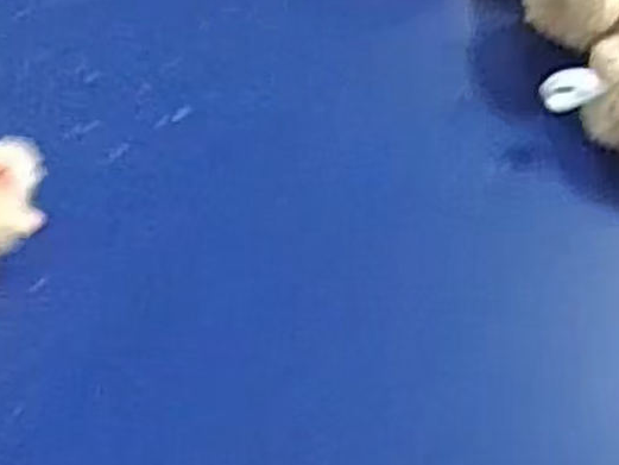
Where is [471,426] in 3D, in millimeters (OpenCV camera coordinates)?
(73, 87, 413)

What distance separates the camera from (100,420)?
41.1cm

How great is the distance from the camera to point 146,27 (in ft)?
1.937

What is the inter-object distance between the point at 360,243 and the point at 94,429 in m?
0.159

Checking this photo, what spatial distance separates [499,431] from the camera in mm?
411

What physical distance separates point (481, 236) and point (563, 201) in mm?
49

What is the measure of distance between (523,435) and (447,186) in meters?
0.147

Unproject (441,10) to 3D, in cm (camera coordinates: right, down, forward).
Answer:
(8.6, -14.4, 58.7)

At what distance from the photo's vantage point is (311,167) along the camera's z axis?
0.508m

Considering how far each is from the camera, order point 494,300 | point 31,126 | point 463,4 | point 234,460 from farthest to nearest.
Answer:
1. point 463,4
2. point 31,126
3. point 494,300
4. point 234,460

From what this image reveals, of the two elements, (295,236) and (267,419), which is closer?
(267,419)

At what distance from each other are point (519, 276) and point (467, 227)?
0.129 ft

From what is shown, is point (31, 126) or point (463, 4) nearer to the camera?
point (31, 126)

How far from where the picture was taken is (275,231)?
476mm

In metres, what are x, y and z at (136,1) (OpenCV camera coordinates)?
(-0.114, -0.152, 0.605)

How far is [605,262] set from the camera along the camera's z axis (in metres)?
0.457

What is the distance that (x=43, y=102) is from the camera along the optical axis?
1.786ft

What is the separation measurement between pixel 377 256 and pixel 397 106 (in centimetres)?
11.2

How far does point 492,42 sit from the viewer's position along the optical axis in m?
0.561

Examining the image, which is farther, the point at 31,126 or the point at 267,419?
the point at 31,126

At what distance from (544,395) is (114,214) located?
23.0 centimetres

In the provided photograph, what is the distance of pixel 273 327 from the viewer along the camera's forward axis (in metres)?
0.441

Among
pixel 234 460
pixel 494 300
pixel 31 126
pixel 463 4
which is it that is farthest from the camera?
pixel 463 4
